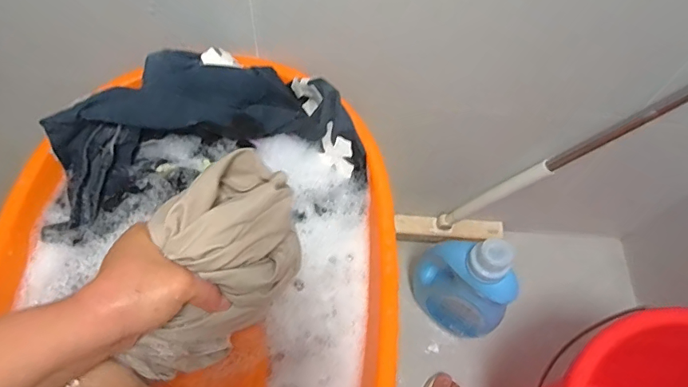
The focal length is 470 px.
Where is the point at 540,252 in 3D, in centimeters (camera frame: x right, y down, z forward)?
(48.4, 14.6, 115.5)

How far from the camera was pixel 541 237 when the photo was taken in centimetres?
115.8

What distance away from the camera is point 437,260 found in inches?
32.68

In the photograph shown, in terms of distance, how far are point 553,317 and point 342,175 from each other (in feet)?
2.717

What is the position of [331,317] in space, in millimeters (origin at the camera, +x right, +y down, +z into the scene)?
(-14, 135, 503)

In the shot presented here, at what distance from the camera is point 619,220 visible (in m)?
1.117

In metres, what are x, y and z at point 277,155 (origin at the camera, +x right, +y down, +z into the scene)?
(-0.083, -0.048, 0.585)

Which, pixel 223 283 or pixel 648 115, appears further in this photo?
pixel 648 115

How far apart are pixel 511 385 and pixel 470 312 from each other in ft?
1.481

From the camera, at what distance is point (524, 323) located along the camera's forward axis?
3.818 feet

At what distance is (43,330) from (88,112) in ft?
0.959

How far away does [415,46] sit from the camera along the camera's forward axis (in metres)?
0.702

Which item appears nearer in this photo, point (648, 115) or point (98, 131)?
point (98, 131)

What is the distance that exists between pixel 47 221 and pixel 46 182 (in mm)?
44

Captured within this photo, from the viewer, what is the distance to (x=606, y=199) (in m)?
1.159

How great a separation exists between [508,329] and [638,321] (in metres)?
0.609

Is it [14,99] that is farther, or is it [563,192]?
[563,192]

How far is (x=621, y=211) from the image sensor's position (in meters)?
1.123

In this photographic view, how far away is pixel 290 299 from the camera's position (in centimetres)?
51.3

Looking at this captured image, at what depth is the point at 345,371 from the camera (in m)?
0.474

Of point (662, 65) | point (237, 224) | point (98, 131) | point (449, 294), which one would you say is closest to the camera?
point (237, 224)

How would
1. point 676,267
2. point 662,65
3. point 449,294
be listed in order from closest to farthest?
point 662,65, point 449,294, point 676,267

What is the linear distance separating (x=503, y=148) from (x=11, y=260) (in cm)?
71.1
